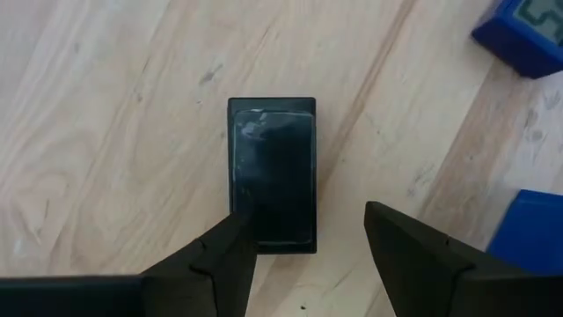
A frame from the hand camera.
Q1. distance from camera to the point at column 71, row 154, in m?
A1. 0.129 metres

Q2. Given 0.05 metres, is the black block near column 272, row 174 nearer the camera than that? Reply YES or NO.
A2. NO

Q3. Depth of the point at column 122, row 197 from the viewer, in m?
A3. 0.131 metres

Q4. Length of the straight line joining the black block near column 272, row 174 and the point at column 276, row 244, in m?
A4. 0.025 metres

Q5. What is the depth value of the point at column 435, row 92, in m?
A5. 0.122 metres

